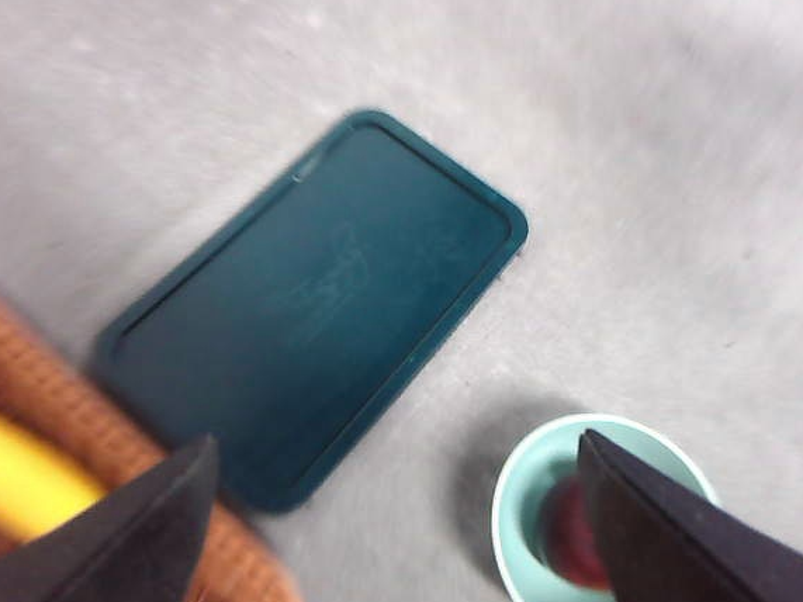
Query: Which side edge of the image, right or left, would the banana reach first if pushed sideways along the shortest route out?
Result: left
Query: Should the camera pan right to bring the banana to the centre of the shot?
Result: no
